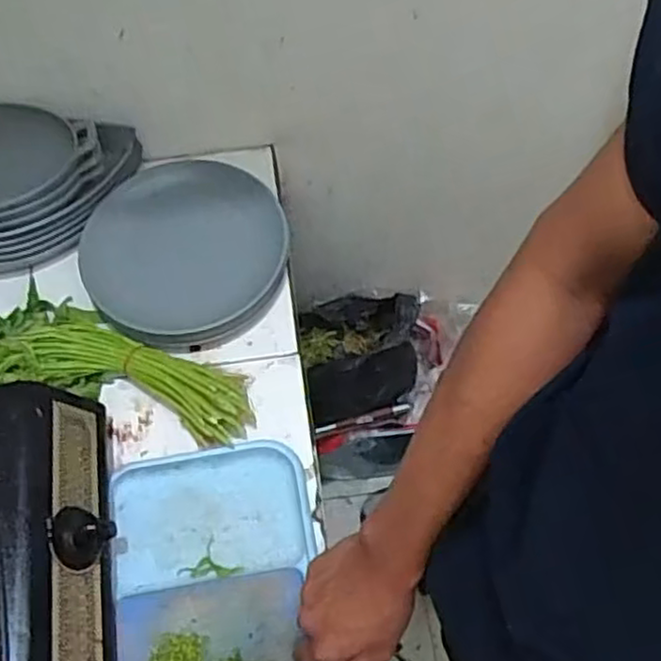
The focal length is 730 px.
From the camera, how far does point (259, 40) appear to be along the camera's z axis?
77.7 cm

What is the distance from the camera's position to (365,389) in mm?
1137

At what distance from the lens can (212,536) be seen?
2.235ft

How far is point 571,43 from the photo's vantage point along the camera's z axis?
2.957 feet

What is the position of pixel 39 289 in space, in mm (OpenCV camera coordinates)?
(-346, -49, 853)

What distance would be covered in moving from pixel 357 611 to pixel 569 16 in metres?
0.699

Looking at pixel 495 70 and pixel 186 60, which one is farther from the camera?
pixel 495 70

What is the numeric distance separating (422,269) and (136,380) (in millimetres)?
606

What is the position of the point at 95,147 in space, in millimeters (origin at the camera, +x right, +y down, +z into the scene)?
(-251, -195, 768)

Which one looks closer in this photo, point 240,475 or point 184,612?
point 184,612

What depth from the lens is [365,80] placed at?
2.826ft

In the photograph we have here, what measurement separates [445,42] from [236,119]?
0.259 m

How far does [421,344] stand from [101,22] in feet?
2.545

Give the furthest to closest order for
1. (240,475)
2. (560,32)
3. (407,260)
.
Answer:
(407,260)
(560,32)
(240,475)

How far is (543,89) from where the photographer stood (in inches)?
38.09

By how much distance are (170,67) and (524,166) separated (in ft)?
1.843

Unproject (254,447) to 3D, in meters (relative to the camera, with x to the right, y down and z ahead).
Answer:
(-0.075, 0.114, 0.707)

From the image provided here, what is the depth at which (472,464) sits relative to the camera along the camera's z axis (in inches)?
19.07

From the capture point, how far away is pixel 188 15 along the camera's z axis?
2.425 ft

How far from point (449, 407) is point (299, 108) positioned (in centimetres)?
52.5

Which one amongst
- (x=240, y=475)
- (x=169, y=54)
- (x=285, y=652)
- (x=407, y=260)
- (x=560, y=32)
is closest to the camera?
(x=285, y=652)

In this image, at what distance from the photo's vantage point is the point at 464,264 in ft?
4.025

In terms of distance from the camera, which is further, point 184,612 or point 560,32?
point 560,32
